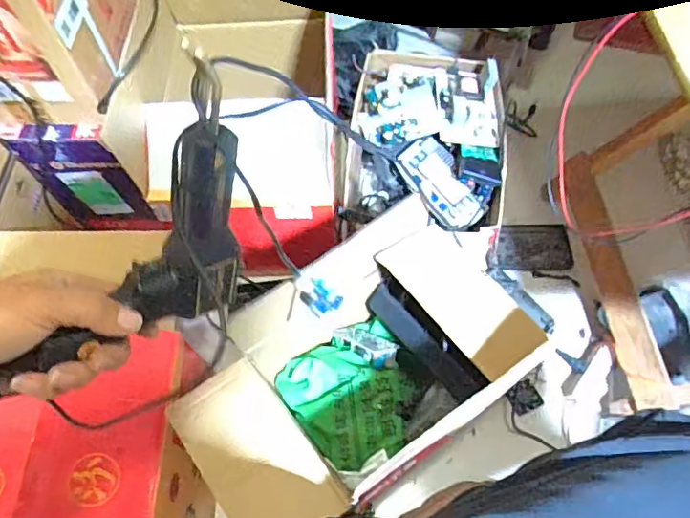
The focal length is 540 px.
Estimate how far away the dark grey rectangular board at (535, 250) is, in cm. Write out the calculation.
Opposite edges: (496, 251), (571, 250)
Physical size: about 14.7 cm
Size in the image = sqrt((571 - 496)^2 + (251 - 250)^2) = 75 px
Distance = focal length * physical size / size in the image = 540 * 14.7 / 75 = 105.8 cm
